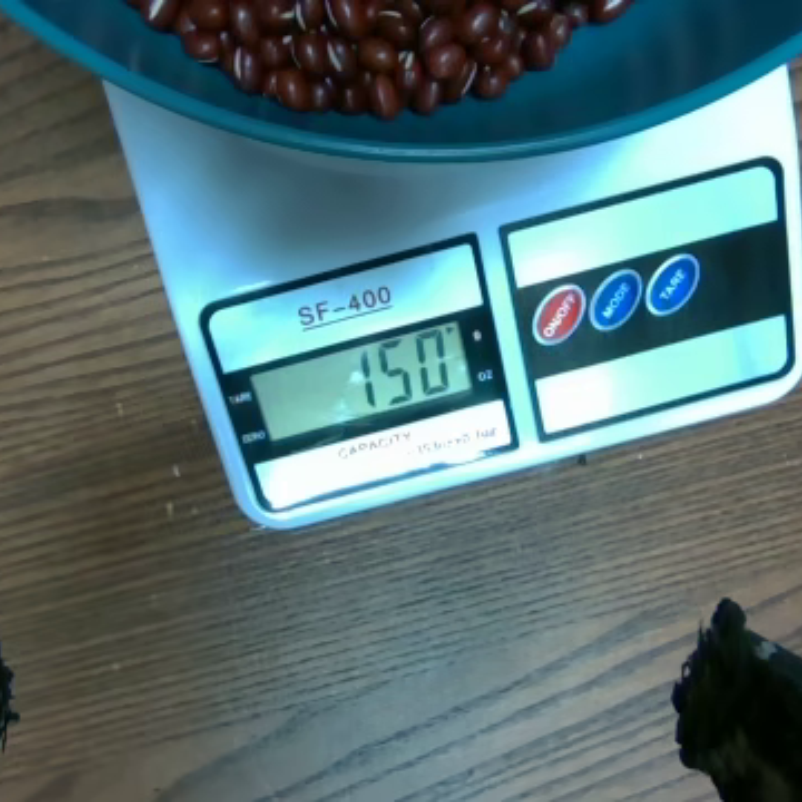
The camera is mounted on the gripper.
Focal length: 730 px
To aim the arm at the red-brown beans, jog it 0.000 m right and 0.075 m up.
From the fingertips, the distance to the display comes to 0.093 m.
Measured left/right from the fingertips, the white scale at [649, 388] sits 0.074 m right.
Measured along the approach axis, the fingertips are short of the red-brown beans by 0.074 m.
